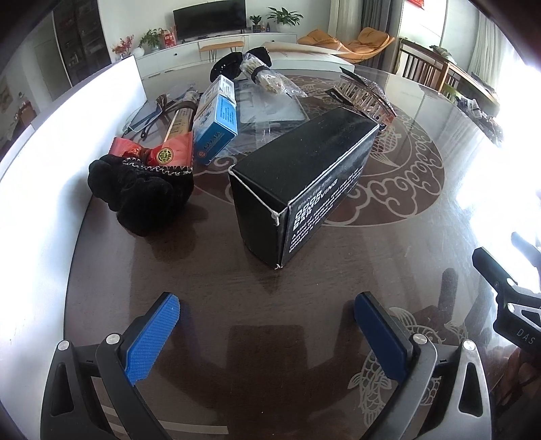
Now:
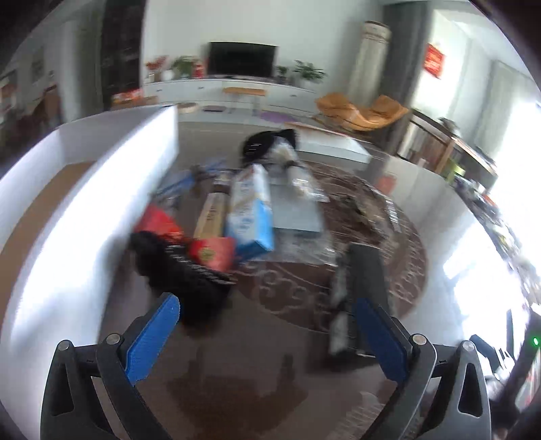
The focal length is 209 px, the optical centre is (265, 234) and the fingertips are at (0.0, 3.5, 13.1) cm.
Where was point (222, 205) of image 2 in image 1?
[187, 118]
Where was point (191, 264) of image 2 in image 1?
[147, 167]
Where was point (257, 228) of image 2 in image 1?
[217, 114]
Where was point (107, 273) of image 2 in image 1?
[73, 212]
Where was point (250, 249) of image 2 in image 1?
[213, 137]
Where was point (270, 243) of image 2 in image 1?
[231, 125]
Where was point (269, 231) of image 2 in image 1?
[234, 118]
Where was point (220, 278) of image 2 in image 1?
[177, 170]
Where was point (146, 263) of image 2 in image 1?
[99, 179]
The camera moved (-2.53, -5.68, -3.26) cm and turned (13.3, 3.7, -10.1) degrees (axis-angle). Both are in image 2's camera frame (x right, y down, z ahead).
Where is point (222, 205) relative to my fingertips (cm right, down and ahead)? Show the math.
Same point in image 1: (187, 118)
Lens distortion: too large to triangulate
Estimated depth ≈ 22.2 cm
Right of the camera ≈ -4.7 cm
Down from the camera ≈ -3.2 cm
Offset = (right, down, depth) - fingertips = (-4.7, -3.2, 22.2) - (0.0, 3.5, 13.1) = (-4.7, -6.7, 9.1) cm
Between the fingers? no
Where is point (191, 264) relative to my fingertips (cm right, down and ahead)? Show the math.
Same point in image 1: (147, 167)
Lens distortion: too large to triangulate
Estimated depth ≈ 15.3 cm
Right of the camera ≈ -5.7 cm
Down from the camera ≈ 2.3 cm
Offset = (right, down, depth) - fingertips = (-5.7, 2.3, 15.3) - (0.0, 3.5, 13.1) = (-5.7, -1.2, 2.2) cm
Between the fingers? no
